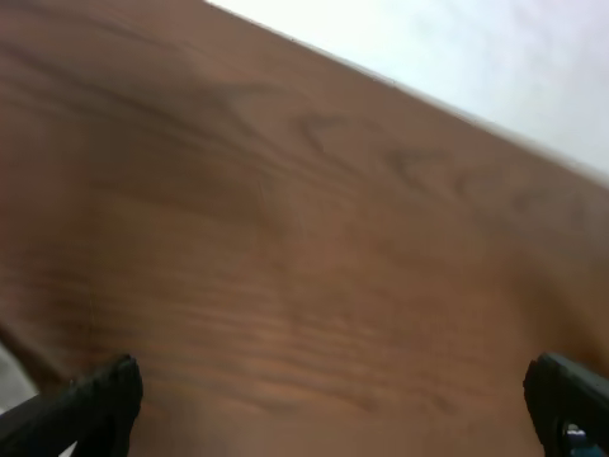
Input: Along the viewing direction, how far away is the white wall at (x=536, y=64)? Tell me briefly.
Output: In camera coordinates, the white wall at (x=536, y=64) has a depth of 42.8 centimetres.
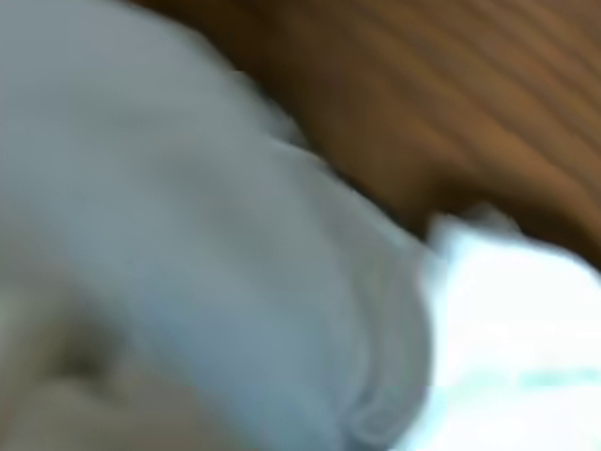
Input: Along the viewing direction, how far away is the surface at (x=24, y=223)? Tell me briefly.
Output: In camera coordinates, the surface at (x=24, y=223) has a depth of 19.7 centimetres.
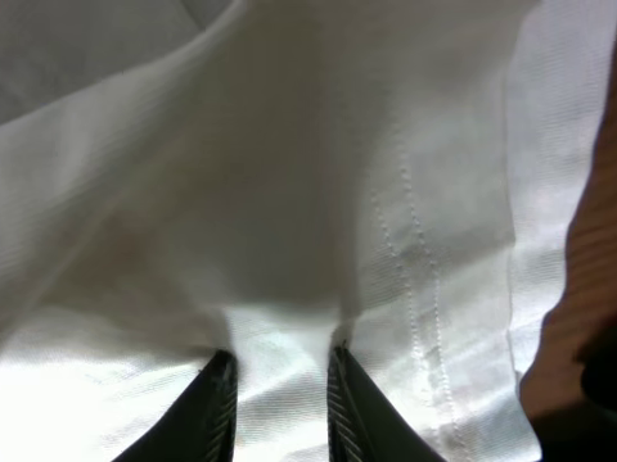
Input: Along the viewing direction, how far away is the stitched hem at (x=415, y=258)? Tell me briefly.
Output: In camera coordinates, the stitched hem at (x=415, y=258) has a depth of 8.8 centimetres.
